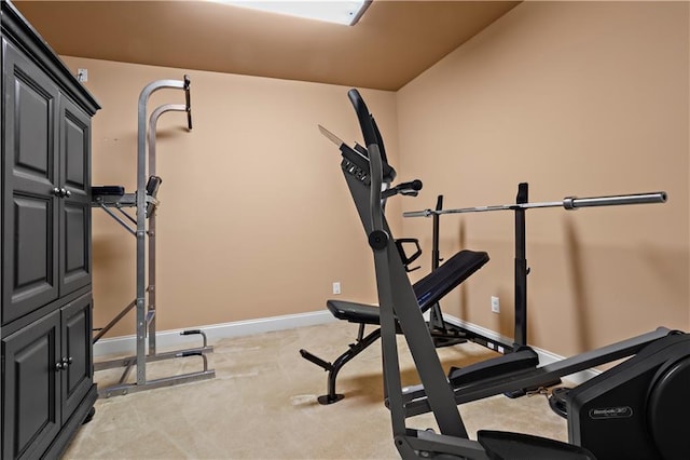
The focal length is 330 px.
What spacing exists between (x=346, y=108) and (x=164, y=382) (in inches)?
113

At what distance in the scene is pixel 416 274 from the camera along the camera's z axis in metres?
3.52

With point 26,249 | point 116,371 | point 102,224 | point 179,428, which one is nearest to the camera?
point 26,249

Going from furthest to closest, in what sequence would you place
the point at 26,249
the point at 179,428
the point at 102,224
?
the point at 102,224 > the point at 179,428 > the point at 26,249

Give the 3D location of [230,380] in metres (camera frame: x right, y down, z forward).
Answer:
(-0.74, 0.97, 2.12)

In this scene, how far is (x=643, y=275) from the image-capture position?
1.66 m

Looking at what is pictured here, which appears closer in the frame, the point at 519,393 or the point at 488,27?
the point at 519,393

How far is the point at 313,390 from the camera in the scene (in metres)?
1.97

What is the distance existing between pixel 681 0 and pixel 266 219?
2982 millimetres

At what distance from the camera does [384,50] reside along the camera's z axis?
2.76m

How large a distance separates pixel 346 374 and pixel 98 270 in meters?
2.17

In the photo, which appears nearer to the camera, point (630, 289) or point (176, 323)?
point (630, 289)

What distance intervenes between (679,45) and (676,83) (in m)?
0.17

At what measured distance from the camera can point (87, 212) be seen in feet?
5.71

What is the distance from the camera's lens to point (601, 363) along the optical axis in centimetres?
125

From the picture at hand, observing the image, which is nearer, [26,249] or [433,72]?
[26,249]

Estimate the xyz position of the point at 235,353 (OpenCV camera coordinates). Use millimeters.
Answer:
(-856, 965, 2590)

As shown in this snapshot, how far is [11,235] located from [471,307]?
2.82m

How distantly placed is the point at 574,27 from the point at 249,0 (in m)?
1.95

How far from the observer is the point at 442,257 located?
3.06m

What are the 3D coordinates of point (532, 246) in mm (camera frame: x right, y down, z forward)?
(1255, 112, 2223)

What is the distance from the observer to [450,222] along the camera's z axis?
9.75 ft

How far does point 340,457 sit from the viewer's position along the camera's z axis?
139 centimetres
